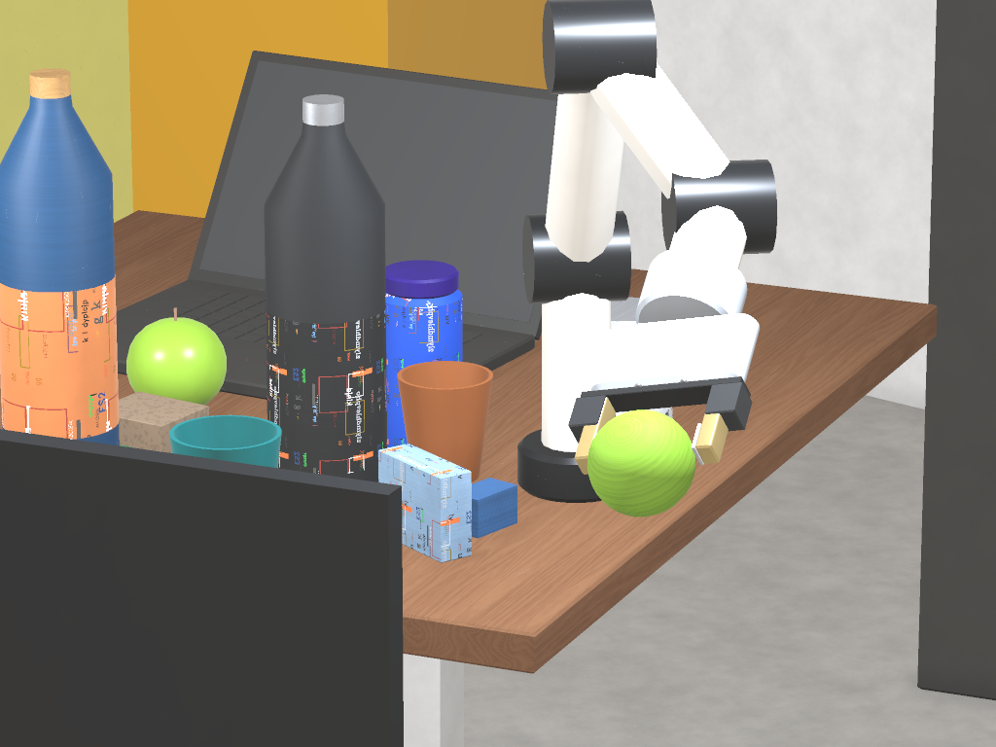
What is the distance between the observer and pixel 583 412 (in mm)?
3177

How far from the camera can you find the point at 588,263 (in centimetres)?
339.8

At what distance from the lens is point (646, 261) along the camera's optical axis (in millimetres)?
6826

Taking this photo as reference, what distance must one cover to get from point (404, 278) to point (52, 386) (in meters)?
0.280

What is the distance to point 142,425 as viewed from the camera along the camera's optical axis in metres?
3.525

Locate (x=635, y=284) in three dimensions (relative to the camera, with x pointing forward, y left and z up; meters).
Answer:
(3.999, -0.119, 0.077)

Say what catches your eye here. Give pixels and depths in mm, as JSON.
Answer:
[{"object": "bottle", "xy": [326, 302], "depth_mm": 3344}, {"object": "cup", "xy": [446, 409], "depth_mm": 3454}]

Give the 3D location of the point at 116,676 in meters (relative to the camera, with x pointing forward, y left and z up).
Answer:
(3.017, 0.249, -0.197)

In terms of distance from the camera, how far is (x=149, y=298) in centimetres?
391.8

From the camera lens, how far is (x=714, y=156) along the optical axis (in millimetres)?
3267

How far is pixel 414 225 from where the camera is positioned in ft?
12.769

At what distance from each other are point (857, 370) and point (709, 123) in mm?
2944

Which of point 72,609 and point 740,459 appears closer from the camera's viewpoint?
point 72,609

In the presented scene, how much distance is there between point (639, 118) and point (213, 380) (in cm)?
52.9

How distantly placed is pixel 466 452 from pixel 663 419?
1.272 feet

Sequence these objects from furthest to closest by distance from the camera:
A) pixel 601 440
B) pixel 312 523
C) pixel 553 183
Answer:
pixel 553 183
pixel 601 440
pixel 312 523

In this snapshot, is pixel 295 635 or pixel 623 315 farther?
pixel 623 315

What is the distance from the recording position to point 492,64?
5.683 meters
